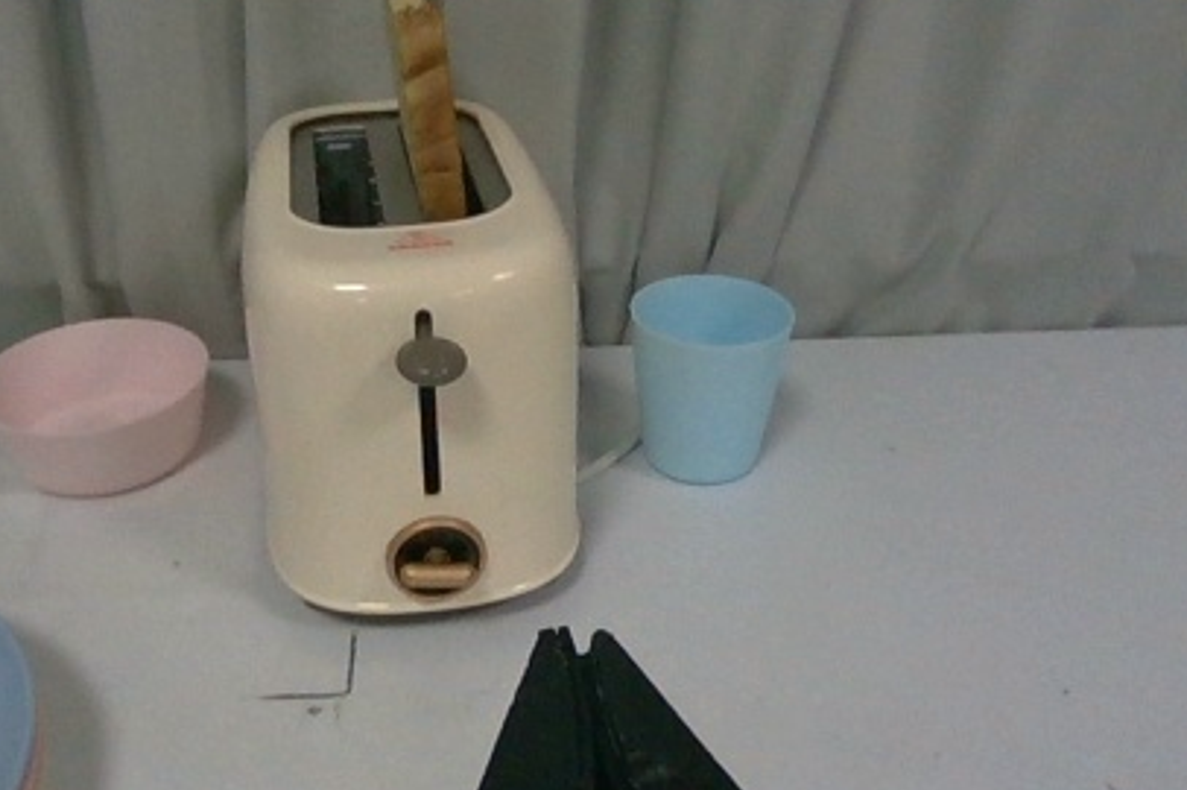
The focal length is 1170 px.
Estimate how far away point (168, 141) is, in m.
0.582
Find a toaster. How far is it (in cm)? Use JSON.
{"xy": [410, 335], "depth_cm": 41.3}
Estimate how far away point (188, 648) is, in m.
0.471
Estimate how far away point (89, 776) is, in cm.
41.1
